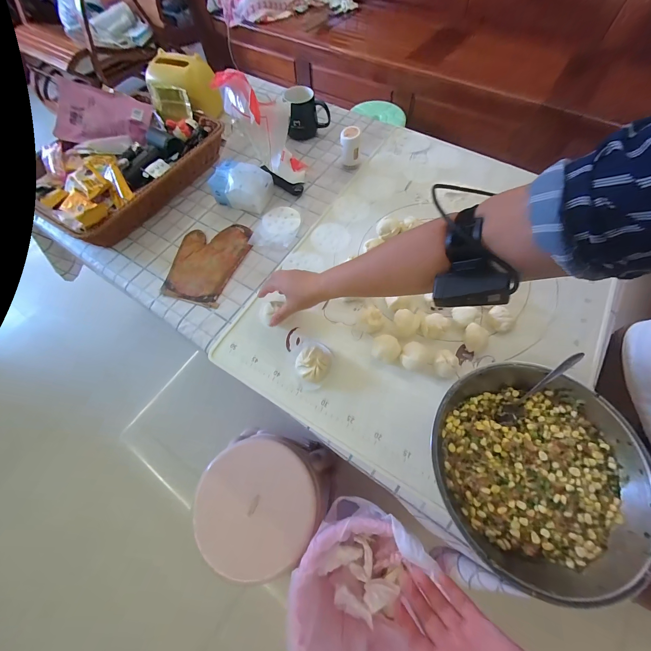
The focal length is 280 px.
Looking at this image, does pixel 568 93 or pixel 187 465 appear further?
pixel 187 465

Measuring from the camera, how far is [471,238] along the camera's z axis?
0.932 ft

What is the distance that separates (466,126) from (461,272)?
1.311 m

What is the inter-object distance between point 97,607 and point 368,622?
965mm

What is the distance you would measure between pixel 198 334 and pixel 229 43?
1.830 metres

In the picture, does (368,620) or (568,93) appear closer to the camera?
(368,620)

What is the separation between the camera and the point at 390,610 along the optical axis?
0.614 metres

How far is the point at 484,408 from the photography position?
1.464 feet

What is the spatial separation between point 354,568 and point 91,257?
3.056 feet

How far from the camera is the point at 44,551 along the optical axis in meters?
0.960

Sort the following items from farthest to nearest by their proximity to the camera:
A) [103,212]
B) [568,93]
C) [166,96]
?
[568,93] → [166,96] → [103,212]

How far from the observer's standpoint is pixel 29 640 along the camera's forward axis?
0.800 m

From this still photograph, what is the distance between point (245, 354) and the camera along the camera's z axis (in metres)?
0.516

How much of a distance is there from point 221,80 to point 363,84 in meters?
1.079

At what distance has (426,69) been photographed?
112.7 centimetres

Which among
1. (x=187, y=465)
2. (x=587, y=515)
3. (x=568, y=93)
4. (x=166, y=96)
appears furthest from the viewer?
(x=187, y=465)

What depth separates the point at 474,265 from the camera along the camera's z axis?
0.290 meters

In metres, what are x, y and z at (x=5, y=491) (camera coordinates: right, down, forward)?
(-1.126, 0.583, 0.988)

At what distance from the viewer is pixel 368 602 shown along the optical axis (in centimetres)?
60.5

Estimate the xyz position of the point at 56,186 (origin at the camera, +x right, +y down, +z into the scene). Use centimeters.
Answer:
(-62.2, -32.1, 64.9)

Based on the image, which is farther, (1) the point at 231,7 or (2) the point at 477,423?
(1) the point at 231,7

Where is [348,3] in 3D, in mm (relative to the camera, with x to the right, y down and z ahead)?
(118, -1620, 1415)

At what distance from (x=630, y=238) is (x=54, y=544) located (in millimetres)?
1629
